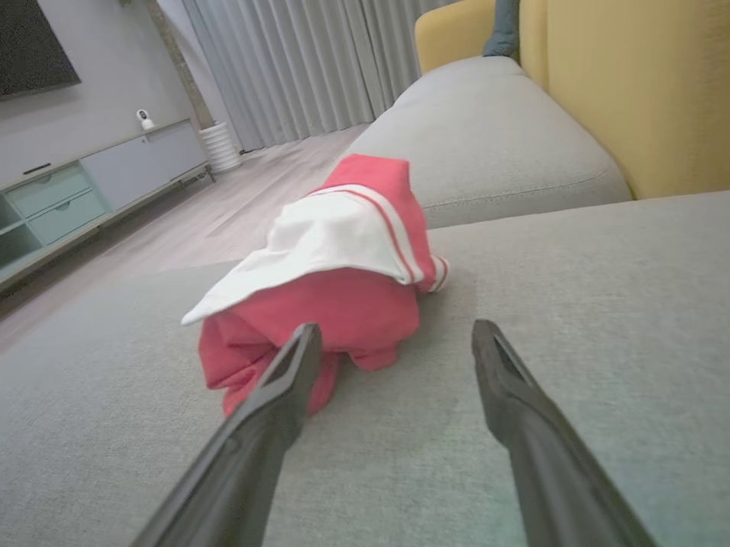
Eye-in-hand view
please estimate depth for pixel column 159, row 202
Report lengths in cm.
307.0 cm
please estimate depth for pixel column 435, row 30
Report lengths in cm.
243.3 cm
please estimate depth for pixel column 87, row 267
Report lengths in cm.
207.1 cm
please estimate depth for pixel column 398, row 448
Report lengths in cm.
16.7 cm
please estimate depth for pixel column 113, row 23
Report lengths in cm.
287.8 cm
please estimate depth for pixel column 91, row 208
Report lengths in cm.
221.9 cm
